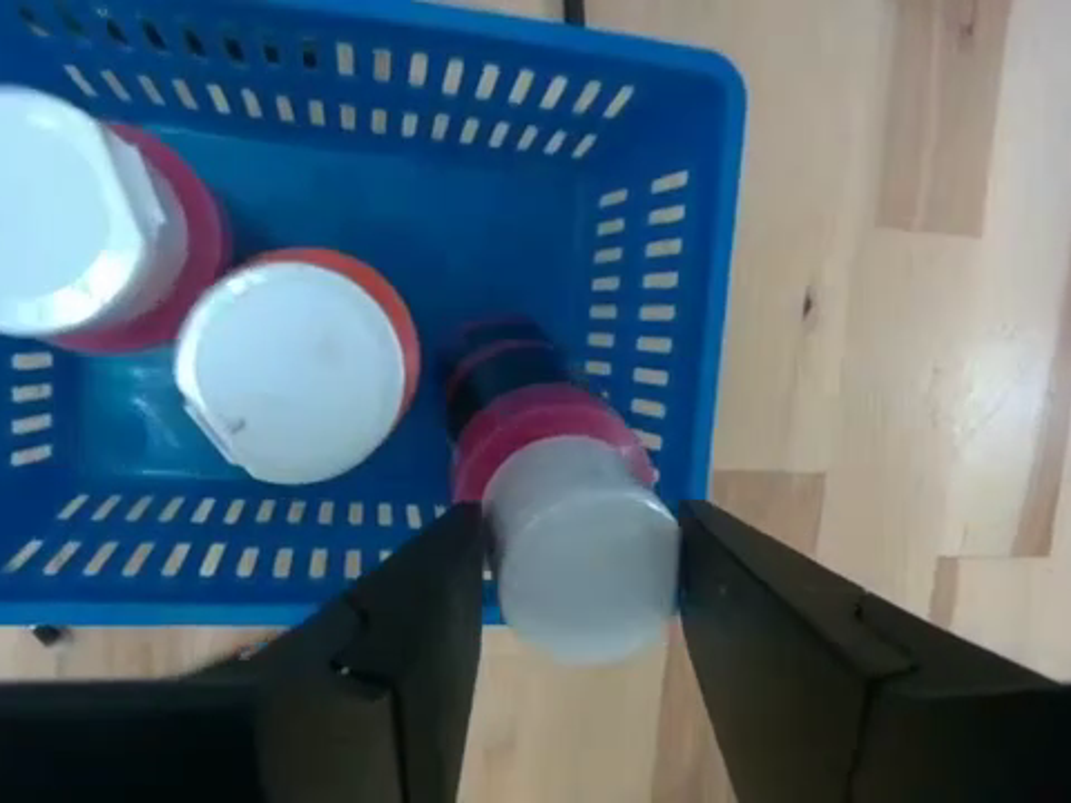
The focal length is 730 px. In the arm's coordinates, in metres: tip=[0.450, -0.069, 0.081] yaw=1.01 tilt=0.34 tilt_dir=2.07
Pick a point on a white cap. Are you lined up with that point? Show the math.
White cap: at (30, 215)
Going straight down, the gripper lands at: (588, 534)
Gap right in the image: about -0.068 m
Gap up in the image: about 0.042 m
Image right, in the arm's axes = (cos(yaw), sin(yaw)) = (cos(1.01), sin(1.01)) = (0.532, 0.847)
Image up, in the arm's axes = (-sin(yaw), cos(yaw)) = (-0.847, 0.532)
Move = gap right * image right + gap up * image up = -0.068 * (0.532, 0.847) + 0.042 * (-0.847, 0.532) = (-0.072, -0.035) m
New position = tip + move = (0.450, -0.069) + (-0.072, -0.035) = (0.378, -0.104) m
Length of the move = sqrt((-0.072)^2 + (-0.035)^2) = 0.080 m
Lined up (within 0.02 m)? 0.080 >= 0.02, so no
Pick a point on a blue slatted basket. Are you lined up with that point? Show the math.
Blue slatted basket: at (496, 152)
Going straight down, the gripper lands at: (588, 534)
Gap right in the image: about -0.003 m
Gap up in the image: about 0.078 m
Image right, in the arm's axes = (cos(yaw), sin(yaw)) = (cos(1.01), sin(1.01)) = (0.532, 0.847)
Image up, in the arm's axes = (-sin(yaw), cos(yaw)) = (-0.847, 0.532)
Move = gap right * image right + gap up * image up = -0.003 * (0.532, 0.847) + 0.078 * (-0.847, 0.532) = (-0.068, 0.039) m
New position = tip + move = (0.450, -0.069) + (-0.068, 0.039) = (0.382, -0.030) m
Length of the move = sqrt((-0.068)^2 + 0.039^2) = 0.078 m
Lined up (within 0.02 m)? 0.078 >= 0.02, so no
